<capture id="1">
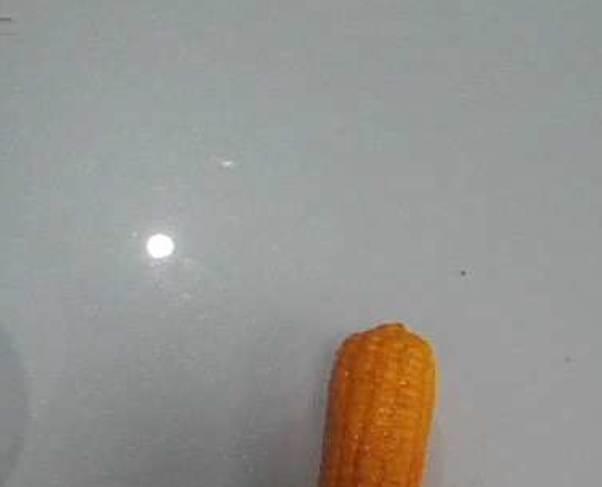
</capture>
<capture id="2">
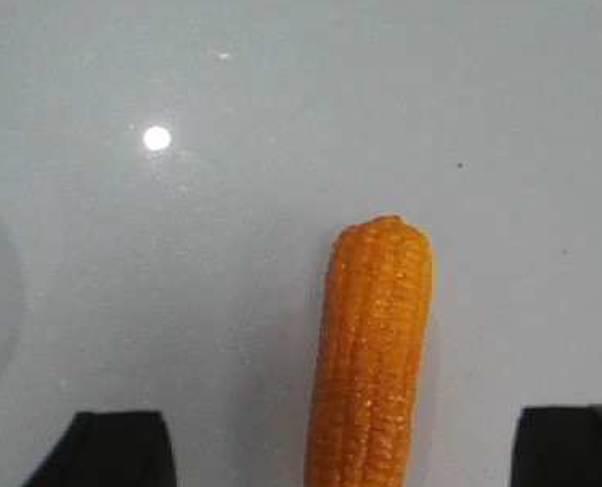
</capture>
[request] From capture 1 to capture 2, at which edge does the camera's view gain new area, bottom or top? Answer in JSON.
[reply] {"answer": "bottom"}
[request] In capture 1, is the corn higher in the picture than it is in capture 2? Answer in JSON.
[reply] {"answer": "no"}
